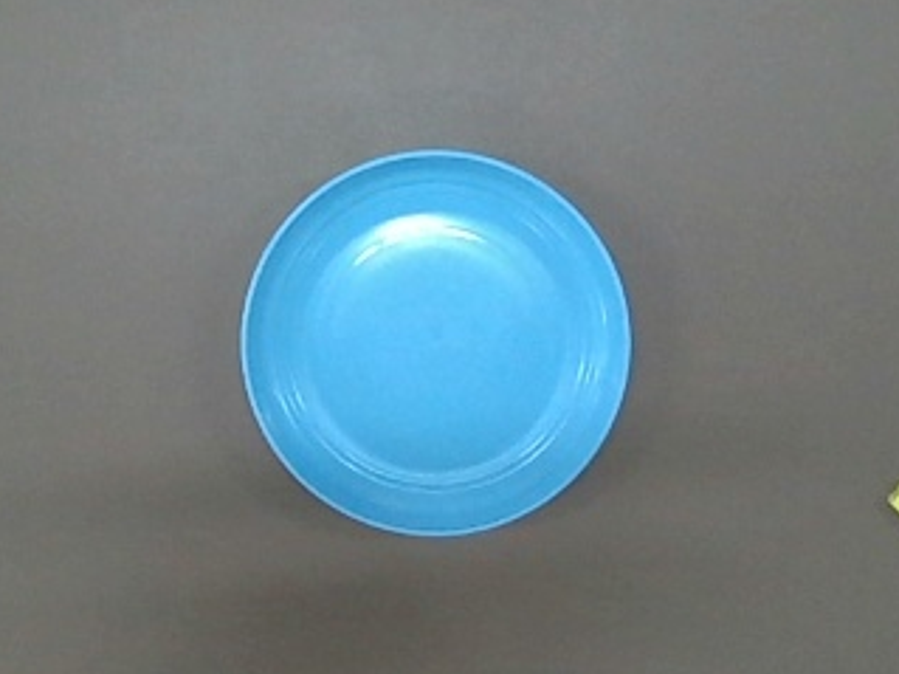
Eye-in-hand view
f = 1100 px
viewer distance to the blue plate at (x=435, y=314): 57.3 centimetres
the blue plate at (x=435, y=314) span across: 19.6 centimetres
